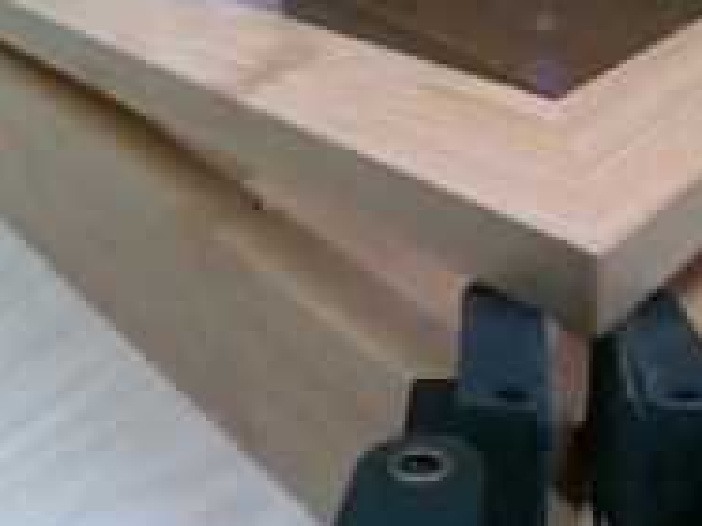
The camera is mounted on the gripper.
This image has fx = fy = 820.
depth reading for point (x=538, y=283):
8.7cm.
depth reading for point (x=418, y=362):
10.2cm.
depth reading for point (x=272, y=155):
11.8cm.
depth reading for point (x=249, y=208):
14.6cm.
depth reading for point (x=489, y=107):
10.4cm.
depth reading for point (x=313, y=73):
12.1cm.
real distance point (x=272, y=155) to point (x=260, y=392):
6.6cm.
